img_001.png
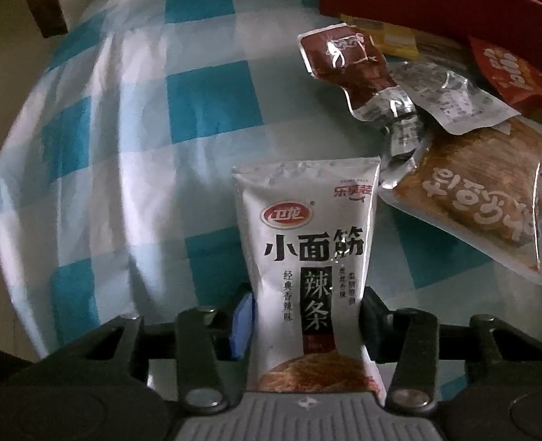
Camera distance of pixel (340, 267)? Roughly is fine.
Estimated at 13 cm.
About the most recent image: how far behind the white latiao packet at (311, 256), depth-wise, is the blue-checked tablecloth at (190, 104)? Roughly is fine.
Approximately 7 cm.
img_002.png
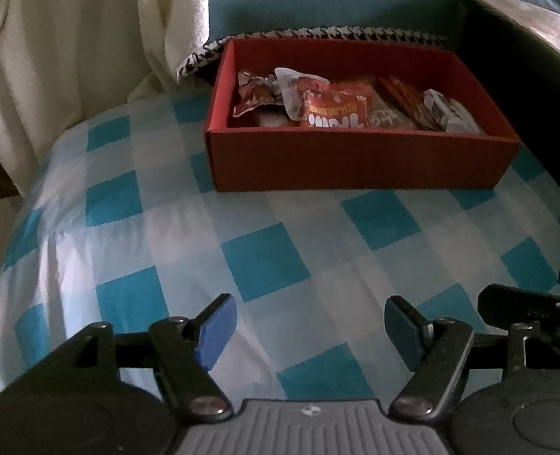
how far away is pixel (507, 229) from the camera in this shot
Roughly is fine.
Pixel (507, 229) sits about 29 cm away.
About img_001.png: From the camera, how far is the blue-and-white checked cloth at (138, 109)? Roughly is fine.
Approximately 20 cm.
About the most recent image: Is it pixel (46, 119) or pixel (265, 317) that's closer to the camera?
Pixel (265, 317) is the nearer one.
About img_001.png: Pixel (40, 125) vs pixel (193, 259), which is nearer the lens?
That's pixel (193, 259).
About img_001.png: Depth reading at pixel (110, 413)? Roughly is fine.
Maybe 5 cm.
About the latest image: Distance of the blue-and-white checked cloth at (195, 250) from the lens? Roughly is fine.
About 28 cm.
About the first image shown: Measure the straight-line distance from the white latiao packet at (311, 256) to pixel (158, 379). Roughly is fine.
It's about 10 cm.
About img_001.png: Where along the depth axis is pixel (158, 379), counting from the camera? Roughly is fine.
Estimated at 15 cm.
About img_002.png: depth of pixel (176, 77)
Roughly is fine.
Maybe 35 cm.
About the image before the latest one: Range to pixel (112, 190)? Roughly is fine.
Maybe 18 cm.
